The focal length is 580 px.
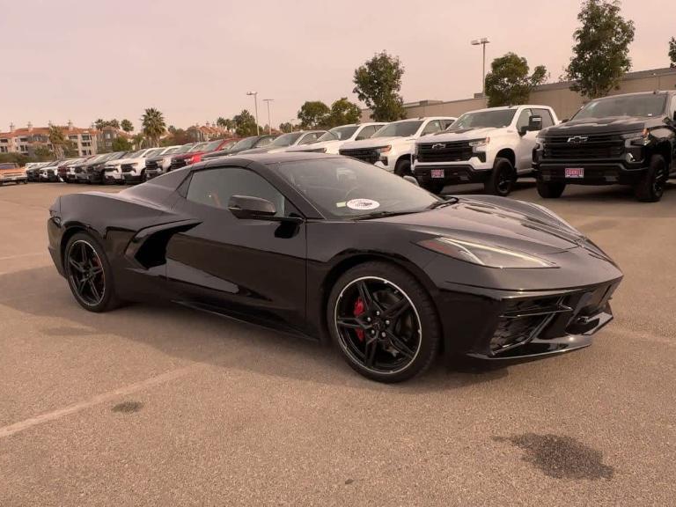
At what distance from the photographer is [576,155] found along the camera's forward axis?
9943 millimetres

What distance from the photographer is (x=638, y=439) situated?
99.3 inches

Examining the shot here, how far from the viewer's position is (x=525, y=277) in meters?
2.89

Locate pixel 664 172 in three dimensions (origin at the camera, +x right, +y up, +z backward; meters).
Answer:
(5.61, 1.40, -9.97)

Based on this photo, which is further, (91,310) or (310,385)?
(91,310)

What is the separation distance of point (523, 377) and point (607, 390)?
0.43 metres

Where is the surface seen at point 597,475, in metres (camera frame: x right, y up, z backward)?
(1.02, -0.87, -2.28)

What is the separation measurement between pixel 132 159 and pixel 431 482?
25.7 metres

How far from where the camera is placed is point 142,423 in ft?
9.43

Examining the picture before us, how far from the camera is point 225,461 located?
2.50 metres

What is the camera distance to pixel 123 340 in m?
4.12

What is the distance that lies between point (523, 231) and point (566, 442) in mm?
1314

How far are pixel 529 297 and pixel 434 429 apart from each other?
0.79 metres

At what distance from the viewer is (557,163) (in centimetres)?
1023

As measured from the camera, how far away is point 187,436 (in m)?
2.73

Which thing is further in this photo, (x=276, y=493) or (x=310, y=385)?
(x=310, y=385)

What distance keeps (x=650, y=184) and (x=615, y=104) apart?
6.21ft

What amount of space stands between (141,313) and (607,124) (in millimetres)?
8200

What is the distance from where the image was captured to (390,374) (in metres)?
3.15

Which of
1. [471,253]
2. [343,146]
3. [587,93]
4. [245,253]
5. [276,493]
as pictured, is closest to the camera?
[276,493]

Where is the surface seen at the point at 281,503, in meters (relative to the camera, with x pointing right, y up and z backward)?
(-0.21, -0.94, -2.20)

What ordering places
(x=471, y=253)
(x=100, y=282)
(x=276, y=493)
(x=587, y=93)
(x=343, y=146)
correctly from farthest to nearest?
(x=587, y=93)
(x=343, y=146)
(x=100, y=282)
(x=471, y=253)
(x=276, y=493)
